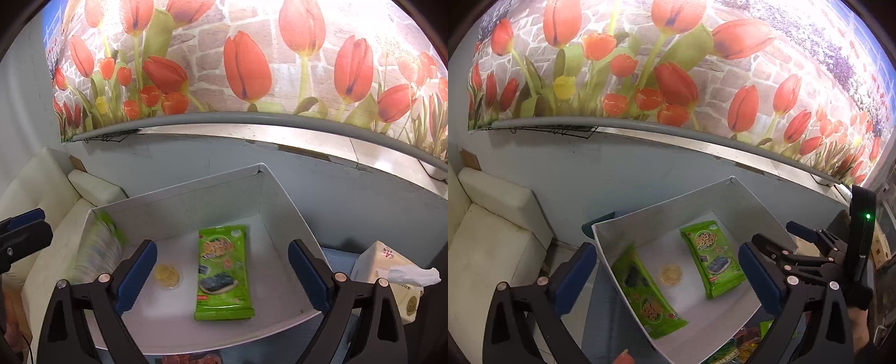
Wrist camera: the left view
Any idea how far the small round yellow snack located at (167, 275) is from point (124, 253), in centimetres? Leave out the unit.
12.0

How much more distant from the viewpoint is the small round yellow snack located at (167, 275) than point (293, 66), in centimetres? Leave out the unit.
7.8

Say the depth of point (189, 118). Use centimetres. Leave out the unit.
25.3

